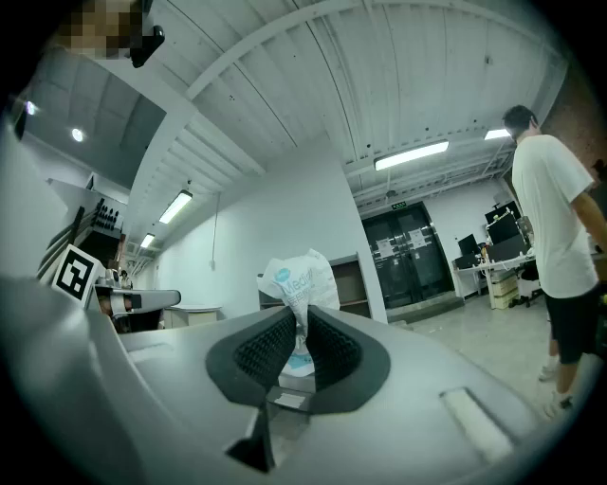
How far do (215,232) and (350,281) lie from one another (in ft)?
6.454

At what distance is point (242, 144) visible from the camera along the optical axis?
1454 millimetres

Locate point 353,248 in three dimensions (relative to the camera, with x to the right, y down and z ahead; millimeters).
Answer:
(383, 77, 1085)

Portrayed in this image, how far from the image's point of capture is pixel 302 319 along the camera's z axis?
9.8 centimetres

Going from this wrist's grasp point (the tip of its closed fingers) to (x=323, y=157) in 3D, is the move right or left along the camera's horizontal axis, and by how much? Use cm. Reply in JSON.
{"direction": "right", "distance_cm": 22.3}

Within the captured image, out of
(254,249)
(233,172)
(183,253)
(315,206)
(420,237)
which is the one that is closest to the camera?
(315,206)

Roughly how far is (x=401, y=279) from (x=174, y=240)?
557.6cm

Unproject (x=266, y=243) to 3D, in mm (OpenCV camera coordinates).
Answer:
(-399, 54, 1466)

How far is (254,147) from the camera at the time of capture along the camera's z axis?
161.6 cm

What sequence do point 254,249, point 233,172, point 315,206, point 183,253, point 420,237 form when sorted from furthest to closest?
point 420,237, point 183,253, point 233,172, point 254,249, point 315,206

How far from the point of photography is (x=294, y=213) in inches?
55.58

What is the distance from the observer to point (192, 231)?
2380mm

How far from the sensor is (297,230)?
1.345 m

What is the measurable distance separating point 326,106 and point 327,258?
1643 mm

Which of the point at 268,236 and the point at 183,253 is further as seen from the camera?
the point at 183,253

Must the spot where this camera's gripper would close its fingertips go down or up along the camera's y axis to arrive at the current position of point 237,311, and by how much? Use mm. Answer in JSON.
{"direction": "down", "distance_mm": 752}

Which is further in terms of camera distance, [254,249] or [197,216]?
[197,216]

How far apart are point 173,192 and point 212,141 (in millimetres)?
1323

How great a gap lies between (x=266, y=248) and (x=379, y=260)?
2904mm

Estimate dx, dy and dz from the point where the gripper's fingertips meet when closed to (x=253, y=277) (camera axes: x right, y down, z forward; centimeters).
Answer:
(-52.2, 34.9, 132.2)

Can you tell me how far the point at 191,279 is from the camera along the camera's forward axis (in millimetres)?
2001

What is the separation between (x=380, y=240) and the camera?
3.346 meters

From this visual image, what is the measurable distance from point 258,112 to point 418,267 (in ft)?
13.408

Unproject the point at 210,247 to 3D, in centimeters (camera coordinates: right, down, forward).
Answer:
(-141.9, 13.5, 193.6)

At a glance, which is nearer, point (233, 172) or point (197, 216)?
point (233, 172)

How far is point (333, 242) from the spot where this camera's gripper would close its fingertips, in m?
1.089

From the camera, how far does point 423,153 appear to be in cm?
140.9
